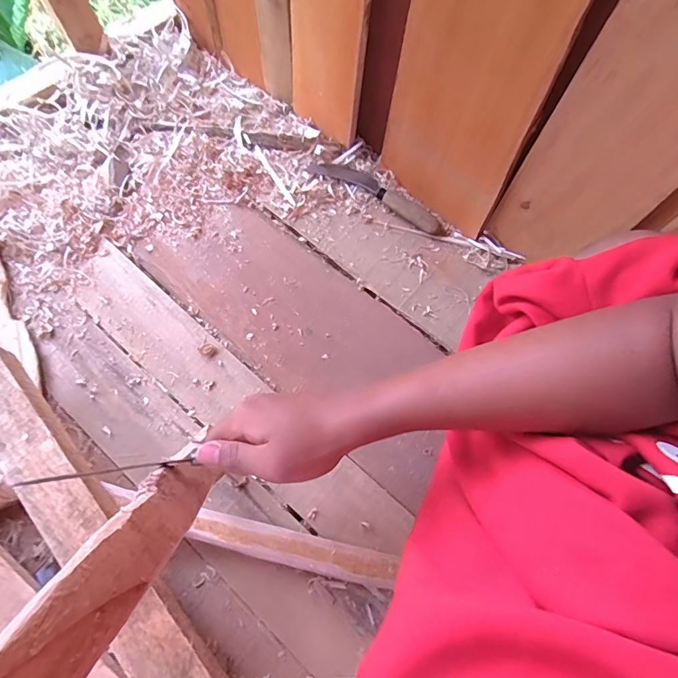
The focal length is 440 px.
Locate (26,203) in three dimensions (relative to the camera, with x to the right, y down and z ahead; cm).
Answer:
(-40.9, -17.7, 57.8)

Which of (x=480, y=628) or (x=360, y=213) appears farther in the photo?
(x=360, y=213)

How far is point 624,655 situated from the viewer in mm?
254

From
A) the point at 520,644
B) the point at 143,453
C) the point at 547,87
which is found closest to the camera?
the point at 520,644

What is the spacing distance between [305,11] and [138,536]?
58.6cm

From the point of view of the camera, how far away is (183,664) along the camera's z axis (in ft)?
1.17

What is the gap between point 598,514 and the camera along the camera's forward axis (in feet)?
0.97

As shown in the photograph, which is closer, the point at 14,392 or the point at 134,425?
the point at 14,392

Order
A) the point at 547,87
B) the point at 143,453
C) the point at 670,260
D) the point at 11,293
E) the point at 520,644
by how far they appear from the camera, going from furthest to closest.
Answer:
the point at 11,293 > the point at 143,453 > the point at 547,87 > the point at 670,260 > the point at 520,644

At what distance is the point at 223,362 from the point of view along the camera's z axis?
535 mm

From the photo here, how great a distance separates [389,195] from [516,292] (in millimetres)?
286

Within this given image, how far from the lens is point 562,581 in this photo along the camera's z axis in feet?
0.98

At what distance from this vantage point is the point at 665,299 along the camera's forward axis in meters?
0.31

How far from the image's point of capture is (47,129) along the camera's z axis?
620mm

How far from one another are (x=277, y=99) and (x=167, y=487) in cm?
61.5

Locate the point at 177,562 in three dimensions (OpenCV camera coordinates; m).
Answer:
(-0.166, 0.231, 0.457)

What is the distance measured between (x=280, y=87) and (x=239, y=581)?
0.66 meters

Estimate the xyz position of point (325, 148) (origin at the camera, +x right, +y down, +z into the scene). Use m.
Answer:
(-0.019, -0.277, 0.642)

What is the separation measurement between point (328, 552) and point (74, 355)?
14.80 inches

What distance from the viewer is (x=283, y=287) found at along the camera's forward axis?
1.910ft

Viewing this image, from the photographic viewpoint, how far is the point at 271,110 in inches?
27.04

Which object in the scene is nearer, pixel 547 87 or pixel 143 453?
pixel 547 87

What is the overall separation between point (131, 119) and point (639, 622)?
797 millimetres
